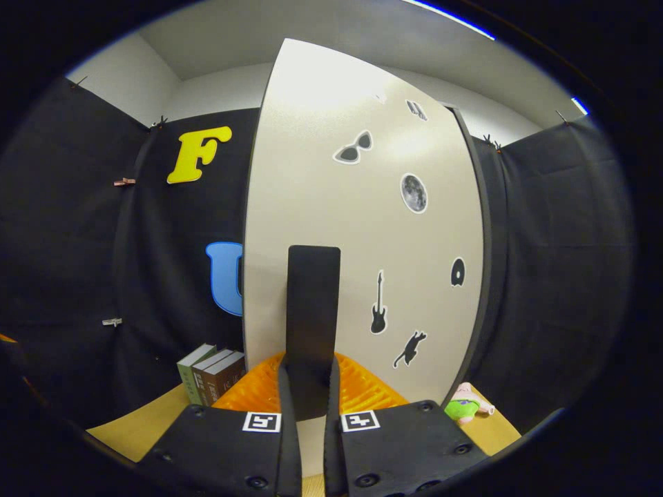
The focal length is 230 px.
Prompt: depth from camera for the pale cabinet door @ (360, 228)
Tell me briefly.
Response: Estimated at 19.9 cm.

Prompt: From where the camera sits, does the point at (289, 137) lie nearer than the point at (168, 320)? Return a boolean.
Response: true

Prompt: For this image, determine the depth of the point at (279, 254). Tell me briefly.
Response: Its depth is about 16.3 cm.

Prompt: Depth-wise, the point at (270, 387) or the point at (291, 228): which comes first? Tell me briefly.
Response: The point at (270, 387) sits closer.

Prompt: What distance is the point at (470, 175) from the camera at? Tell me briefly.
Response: Roughly 30.7 cm from the viewpoint.

